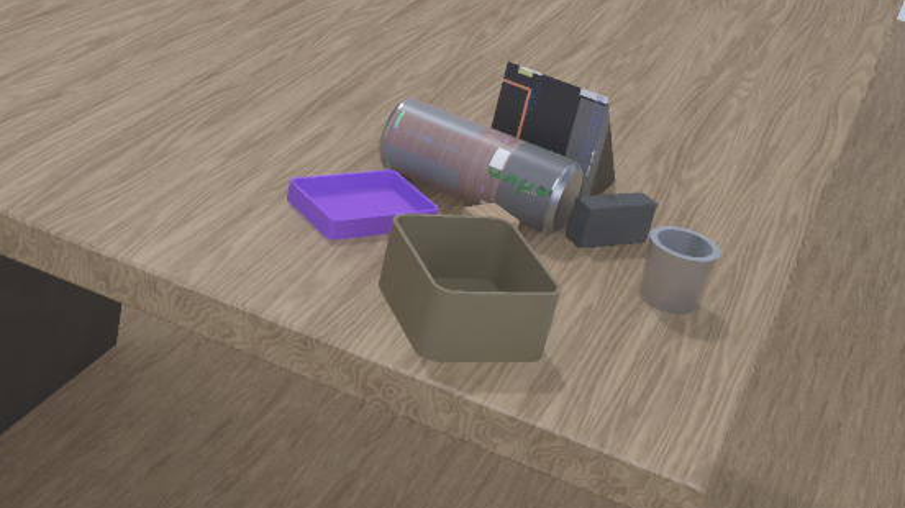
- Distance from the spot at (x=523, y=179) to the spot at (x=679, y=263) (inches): 4.8
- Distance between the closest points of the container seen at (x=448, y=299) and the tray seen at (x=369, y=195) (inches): 2.0
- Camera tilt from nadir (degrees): 63
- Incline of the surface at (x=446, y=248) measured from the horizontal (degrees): 90
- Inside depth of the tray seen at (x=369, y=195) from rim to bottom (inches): 0.5
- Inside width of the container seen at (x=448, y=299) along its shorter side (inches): 2.9
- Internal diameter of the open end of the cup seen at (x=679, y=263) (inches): 1.4
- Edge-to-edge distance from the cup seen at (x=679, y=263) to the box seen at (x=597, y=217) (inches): 1.9
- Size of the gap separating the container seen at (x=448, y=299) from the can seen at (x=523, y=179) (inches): 3.0
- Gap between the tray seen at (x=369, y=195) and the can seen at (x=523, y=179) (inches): 0.3
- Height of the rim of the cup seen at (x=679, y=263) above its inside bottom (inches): 1.4
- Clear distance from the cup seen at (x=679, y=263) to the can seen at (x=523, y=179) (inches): 2.6
